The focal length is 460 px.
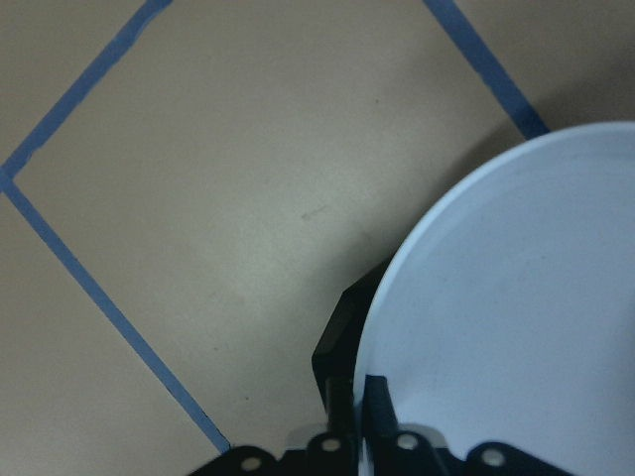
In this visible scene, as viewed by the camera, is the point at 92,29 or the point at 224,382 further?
the point at 224,382

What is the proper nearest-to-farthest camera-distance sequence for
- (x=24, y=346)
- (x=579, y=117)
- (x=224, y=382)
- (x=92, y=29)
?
(x=579, y=117)
(x=92, y=29)
(x=224, y=382)
(x=24, y=346)

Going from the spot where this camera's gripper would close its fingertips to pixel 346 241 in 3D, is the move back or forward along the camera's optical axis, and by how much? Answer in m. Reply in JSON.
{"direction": "forward", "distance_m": 0.070}

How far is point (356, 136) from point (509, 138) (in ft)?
0.224

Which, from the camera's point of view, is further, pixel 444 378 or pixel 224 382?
pixel 224 382

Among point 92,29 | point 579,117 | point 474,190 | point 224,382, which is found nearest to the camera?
point 474,190

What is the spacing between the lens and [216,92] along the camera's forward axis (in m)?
0.226

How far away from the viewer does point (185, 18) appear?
0.221m

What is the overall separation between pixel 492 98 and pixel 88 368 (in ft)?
0.880

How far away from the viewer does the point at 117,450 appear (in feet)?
0.944

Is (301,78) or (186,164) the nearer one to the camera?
(301,78)

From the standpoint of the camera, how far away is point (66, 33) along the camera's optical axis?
0.768 ft

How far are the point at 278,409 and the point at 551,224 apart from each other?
172 millimetres

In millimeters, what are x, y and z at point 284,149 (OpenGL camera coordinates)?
(-18, 45, -226)

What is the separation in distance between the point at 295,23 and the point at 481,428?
0.195 meters

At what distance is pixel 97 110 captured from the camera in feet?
0.788

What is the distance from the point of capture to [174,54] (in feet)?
0.741

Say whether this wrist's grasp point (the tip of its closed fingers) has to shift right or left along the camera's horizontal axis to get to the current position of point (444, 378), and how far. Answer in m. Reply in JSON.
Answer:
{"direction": "right", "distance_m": 0.036}

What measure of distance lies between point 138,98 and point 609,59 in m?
0.218

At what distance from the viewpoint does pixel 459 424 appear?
0.184 meters

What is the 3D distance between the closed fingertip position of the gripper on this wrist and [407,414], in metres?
0.028

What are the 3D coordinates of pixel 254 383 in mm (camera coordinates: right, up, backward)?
(-37, -81, -258)

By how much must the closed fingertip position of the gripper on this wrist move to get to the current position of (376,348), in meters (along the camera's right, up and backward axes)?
(0.008, 0.018, -0.006)

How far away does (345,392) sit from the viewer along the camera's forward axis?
14.4cm

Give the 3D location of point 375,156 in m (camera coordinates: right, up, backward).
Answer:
(0.026, 0.040, -0.218)

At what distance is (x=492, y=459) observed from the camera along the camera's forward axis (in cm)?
10.3
